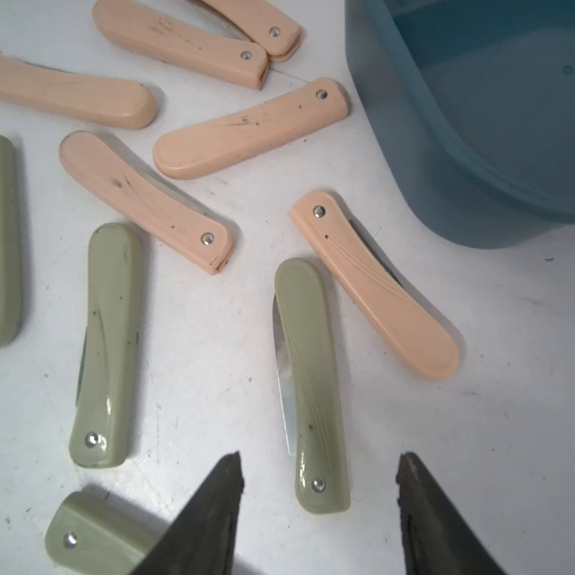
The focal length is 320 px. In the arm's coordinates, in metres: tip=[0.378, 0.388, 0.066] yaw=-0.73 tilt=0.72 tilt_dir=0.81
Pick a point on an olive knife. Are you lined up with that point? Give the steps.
Olive knife: at (312, 377)
Spot straight below the gripper: (318, 445)
Gap right in the image ≈ -0.003 m
Gap up in the image ≈ 0.026 m
Image right, in the arm's axes = (cos(yaw), sin(yaw)) = (cos(-0.73), sin(-0.73)) = (0.745, -0.667)
Image up, in the arm's axes = (-sin(yaw), cos(yaw)) = (0.667, 0.745)
Move = gap right × image right + gap up × image up = -0.003 × (0.745, -0.667) + 0.026 × (0.667, 0.745) = (0.015, 0.021) m
Goal = tip + move = (0.378, 0.388) + (0.015, 0.021) = (0.393, 0.409) m
Distance to move = √(0.015² + 0.021²) = 0.026 m
Lined up (within 0.02 m)? 0.026 ≥ 0.02, so no
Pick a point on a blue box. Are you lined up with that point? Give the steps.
Blue box: at (569, 124)
Spot straight below the gripper: (318, 445)
Gap right in the image ≈ 0.128 m
Gap up in the image ≈ 0.145 m
Image right, in the arm's axes = (cos(yaw), sin(yaw)) = (cos(-0.73), sin(-0.73)) = (0.745, -0.667)
Image up, in the arm's axes = (-sin(yaw), cos(yaw)) = (0.667, 0.745)
Move = gap right × image right + gap up × image up = 0.128 × (0.745, -0.667) + 0.145 × (0.667, 0.745) = (0.192, 0.023) m
Goal = tip + move = (0.378, 0.388) + (0.192, 0.023) = (0.570, 0.411) m
Distance to move = √(0.192² + 0.023²) = 0.193 m
Lined up (within 0.02 m)? 0.193 ≥ 0.02, so no
